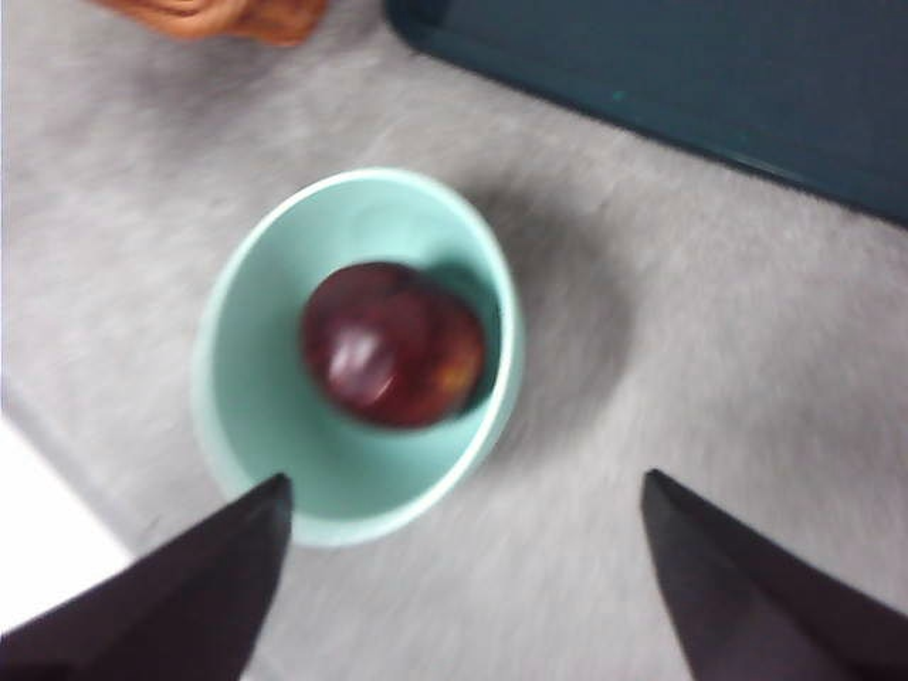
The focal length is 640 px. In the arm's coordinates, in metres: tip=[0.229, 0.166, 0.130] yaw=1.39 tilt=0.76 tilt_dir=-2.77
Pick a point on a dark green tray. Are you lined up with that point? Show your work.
Dark green tray: pixel (781, 88)
Going straight down, the gripper lands at: (609, 498)
Offset right in the image ≈ 0.067 m
Offset up in the image ≈ 0.134 m
Image right, in the arm's axes = (cos(yaw), sin(yaw)) = (cos(1.39), sin(1.39)) = (0.180, 0.984)
Image up, in the arm's axes = (-sin(yaw), cos(yaw)) = (-0.984, 0.180)
Move = offset right × image right + offset up × image up = 0.067 × (0.180, 0.984) + 0.134 × (-0.984, 0.180) = (-0.120, 0.090) m
Goal = tip + move = (0.229, 0.166) + (-0.120, 0.090) = (0.109, 0.256) m
Distance to move = √((-0.120)² + 0.090²) = 0.150 m
Lined up (within 0.02 m)? 0.150 ≥ 0.02, so no
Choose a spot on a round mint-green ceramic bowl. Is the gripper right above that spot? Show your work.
Round mint-green ceramic bowl: pixel (363, 478)
Going straight down, the gripper lands at: (609, 498)
Offset right in the image ≈ -0.079 m
Offset up in the image ≈ 0.006 m
Image right, in the arm's axes = (cos(yaw), sin(yaw)) = (cos(1.39), sin(1.39)) = (0.180, 0.984)
Image up, in the arm's axes = (-sin(yaw), cos(yaw)) = (-0.984, 0.180)
Move = offset right × image right + offset up × image up = -0.079 × (0.180, 0.984) + 0.006 × (-0.984, 0.180) = (-0.020, -0.077) m
Goal = tip + move = (0.229, 0.166) + (-0.020, -0.077) = (0.209, 0.089) m
Distance to move = √((-0.020)² + (-0.077)²) = 0.080 m
Lined up (within 0.02 m)? 0.080 ≥ 0.02, so no
